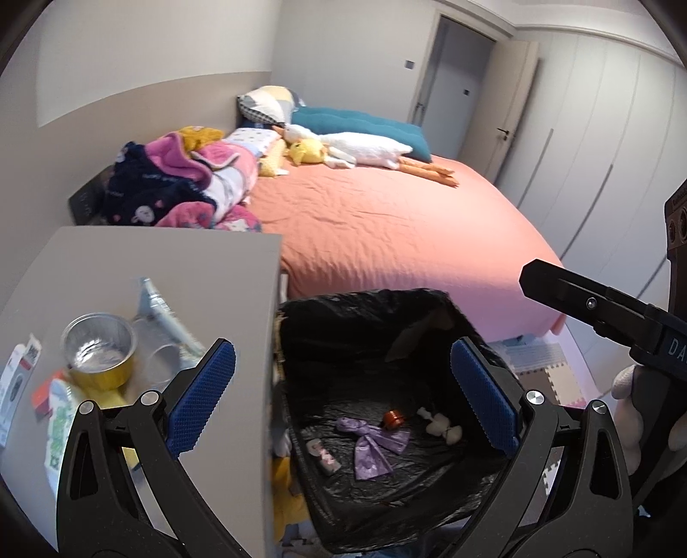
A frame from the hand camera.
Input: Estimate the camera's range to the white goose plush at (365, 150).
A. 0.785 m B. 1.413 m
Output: B. 1.413 m
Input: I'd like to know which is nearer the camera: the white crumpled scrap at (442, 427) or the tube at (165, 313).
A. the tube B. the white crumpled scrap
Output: A. the tube
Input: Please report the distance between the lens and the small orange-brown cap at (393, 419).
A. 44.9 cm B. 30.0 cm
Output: A. 44.9 cm
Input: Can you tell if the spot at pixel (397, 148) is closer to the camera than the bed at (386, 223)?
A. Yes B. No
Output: B. No
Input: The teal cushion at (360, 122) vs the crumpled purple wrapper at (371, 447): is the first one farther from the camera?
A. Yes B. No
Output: A. Yes
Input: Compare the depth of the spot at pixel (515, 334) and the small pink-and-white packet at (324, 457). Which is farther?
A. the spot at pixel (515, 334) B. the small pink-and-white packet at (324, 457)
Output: A. the spot at pixel (515, 334)
